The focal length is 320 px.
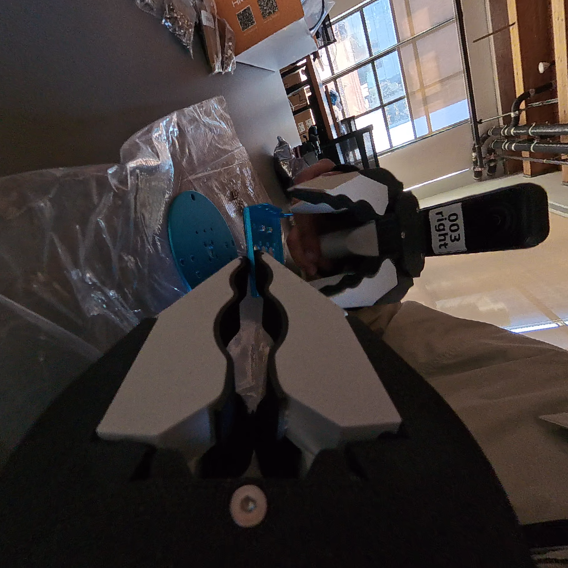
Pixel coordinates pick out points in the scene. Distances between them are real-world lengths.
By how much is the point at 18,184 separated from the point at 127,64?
11.4cm

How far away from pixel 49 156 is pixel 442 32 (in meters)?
6.899

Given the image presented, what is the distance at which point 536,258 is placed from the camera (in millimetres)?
3129

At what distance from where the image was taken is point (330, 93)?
3741 millimetres

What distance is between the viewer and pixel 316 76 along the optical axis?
2.178 m

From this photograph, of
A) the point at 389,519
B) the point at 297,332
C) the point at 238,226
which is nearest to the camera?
the point at 389,519

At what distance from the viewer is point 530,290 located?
9.090 ft

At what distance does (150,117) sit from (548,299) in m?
3.185

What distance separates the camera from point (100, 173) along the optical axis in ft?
0.421

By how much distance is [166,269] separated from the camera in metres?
0.156

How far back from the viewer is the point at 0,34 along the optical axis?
101 millimetres

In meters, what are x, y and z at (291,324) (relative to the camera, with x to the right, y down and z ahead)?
(0.001, 0.012, 0.093)

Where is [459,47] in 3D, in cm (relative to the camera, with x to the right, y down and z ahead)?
(268.0, -369.1, 526.3)

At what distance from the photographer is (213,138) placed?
25.3cm

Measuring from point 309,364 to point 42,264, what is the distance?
0.090m

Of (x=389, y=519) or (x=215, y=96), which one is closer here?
(x=389, y=519)

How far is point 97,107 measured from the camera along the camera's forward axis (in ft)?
0.450

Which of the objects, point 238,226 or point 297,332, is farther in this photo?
point 238,226

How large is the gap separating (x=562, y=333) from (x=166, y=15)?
2854 millimetres

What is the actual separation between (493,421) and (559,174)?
5.929 meters

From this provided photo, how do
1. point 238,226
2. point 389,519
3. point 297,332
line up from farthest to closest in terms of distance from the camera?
point 238,226
point 297,332
point 389,519

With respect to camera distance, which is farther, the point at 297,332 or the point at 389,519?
the point at 297,332

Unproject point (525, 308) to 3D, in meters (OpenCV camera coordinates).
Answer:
(1.816, 0.192, 2.607)
